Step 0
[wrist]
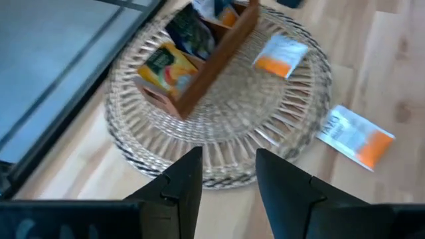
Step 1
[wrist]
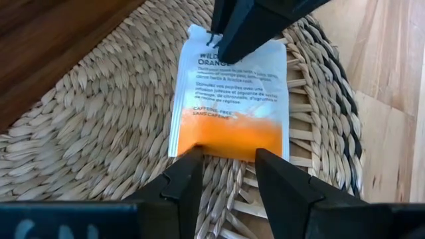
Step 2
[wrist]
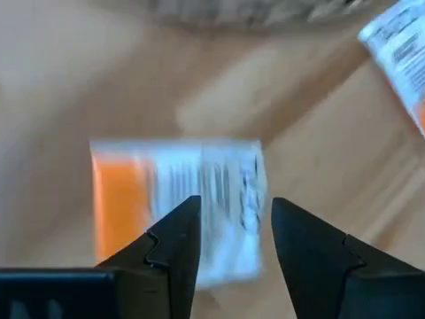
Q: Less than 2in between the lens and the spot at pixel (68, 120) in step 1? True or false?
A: false
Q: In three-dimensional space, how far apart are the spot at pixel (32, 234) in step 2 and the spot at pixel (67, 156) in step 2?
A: approximately 1.3in
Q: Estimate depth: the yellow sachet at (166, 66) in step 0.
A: approximately 11.9in
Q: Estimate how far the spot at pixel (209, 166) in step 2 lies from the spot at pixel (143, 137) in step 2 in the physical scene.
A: approximately 1.3in
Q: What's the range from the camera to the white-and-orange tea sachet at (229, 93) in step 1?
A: approximately 4.6in
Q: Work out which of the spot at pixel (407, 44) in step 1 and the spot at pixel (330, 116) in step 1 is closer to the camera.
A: the spot at pixel (330, 116) in step 1
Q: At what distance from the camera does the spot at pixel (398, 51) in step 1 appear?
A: approximately 6.4in
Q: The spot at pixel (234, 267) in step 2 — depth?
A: approximately 5.4in
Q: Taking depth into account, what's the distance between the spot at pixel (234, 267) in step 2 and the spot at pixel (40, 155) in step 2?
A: approximately 3.9in
